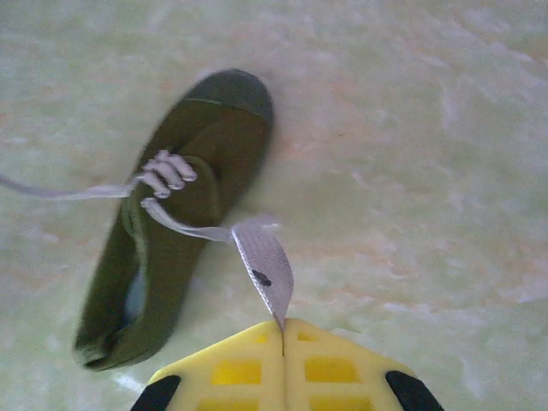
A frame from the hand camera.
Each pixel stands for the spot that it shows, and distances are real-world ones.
**Question:** Estimate the distance that separates the spot at (17, 98) and the spot at (317, 359).
**Answer:** That's roughly 45.1cm.

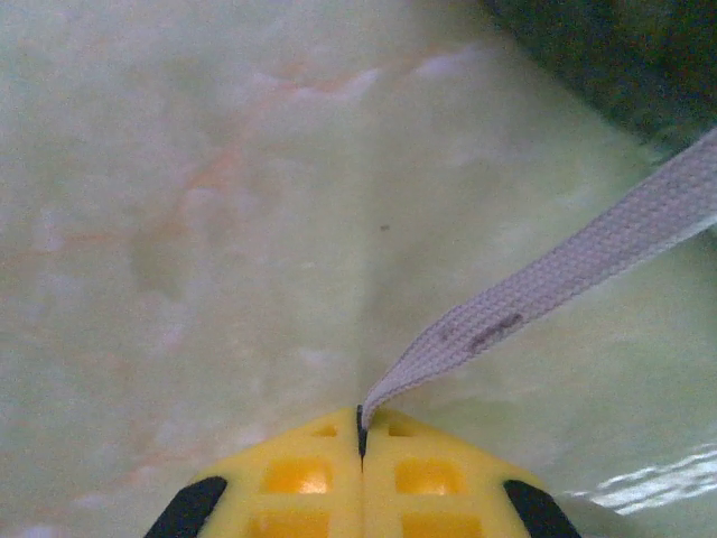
**Question:** Estimate the distance that separates the spot at (716, 400) and the spot at (439, 340).
**Answer:** That's roughly 5.7cm.

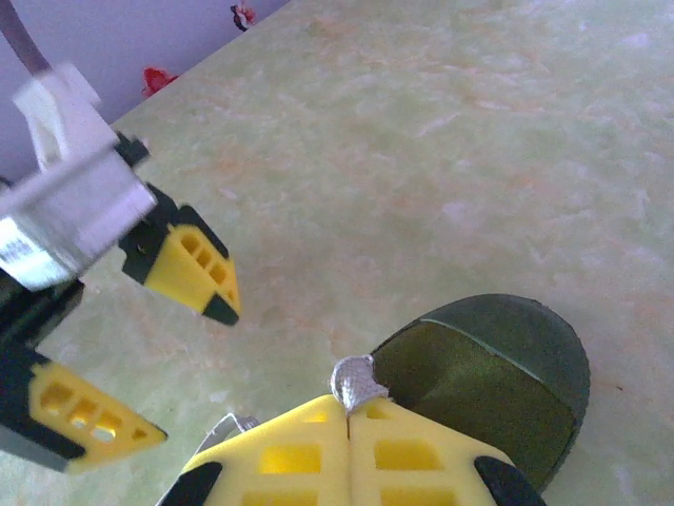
**Question:** Estimate the distance that separates the spot at (635, 112) and the spot at (32, 281).
**Answer:** That's roughly 38.3cm.

